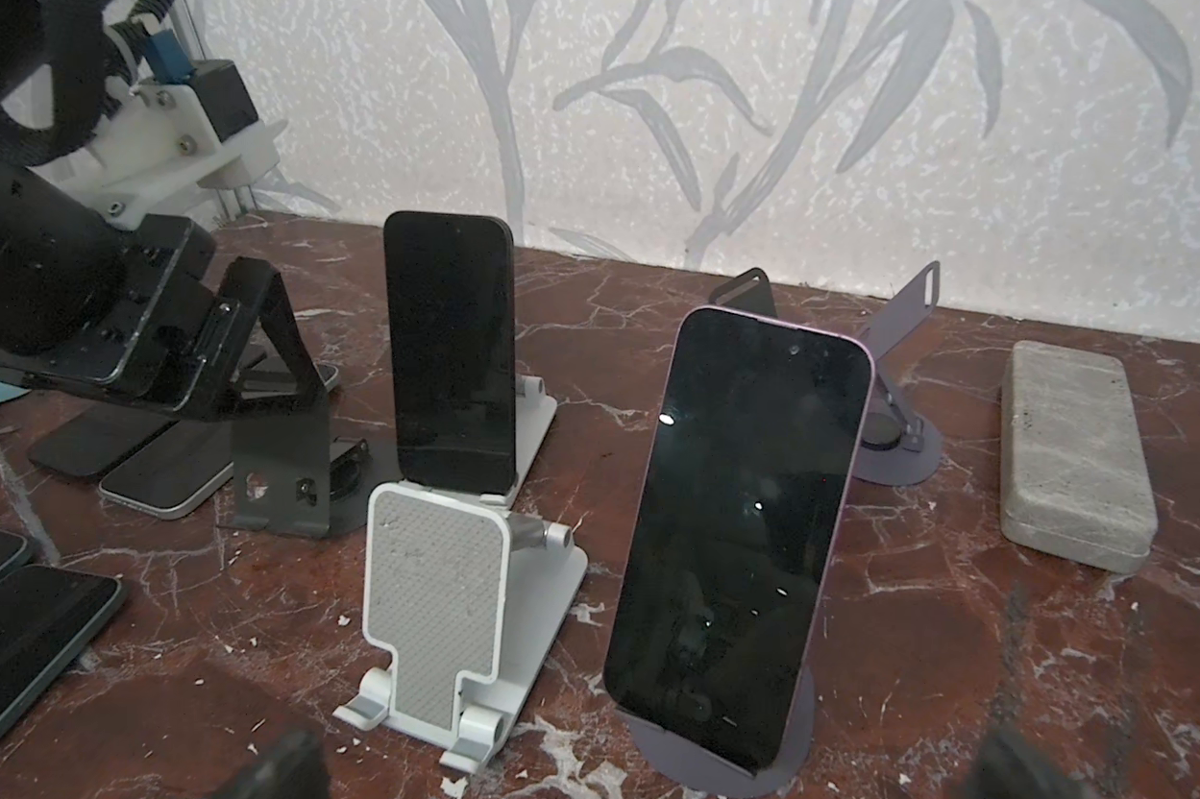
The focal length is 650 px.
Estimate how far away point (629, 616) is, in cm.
24.3
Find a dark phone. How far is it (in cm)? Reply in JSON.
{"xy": [740, 537], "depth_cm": 22.8}
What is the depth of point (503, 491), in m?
0.373
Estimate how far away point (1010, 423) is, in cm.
39.0
